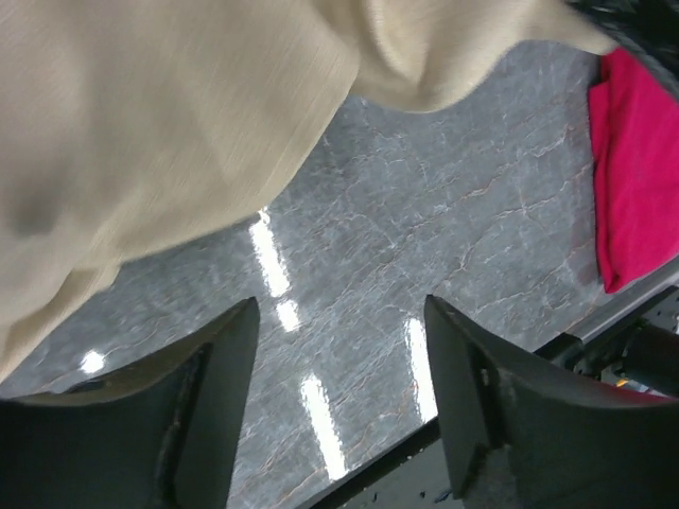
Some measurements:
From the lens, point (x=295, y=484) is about 274 mm away.
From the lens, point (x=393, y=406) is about 301 mm away.
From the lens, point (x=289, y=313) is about 238 mm away.
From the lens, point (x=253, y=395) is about 240 mm away.
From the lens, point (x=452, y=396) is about 115 mm away.
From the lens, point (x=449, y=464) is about 119 mm away.
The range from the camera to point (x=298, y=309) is 240 mm.
